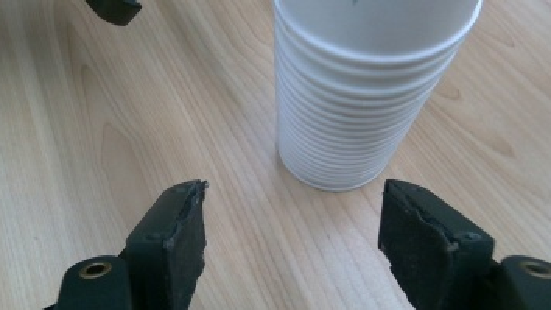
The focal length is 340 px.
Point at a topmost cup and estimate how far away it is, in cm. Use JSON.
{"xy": [397, 30], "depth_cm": 10.0}
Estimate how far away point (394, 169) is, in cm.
21.1
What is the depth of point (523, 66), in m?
0.235
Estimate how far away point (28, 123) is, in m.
0.239
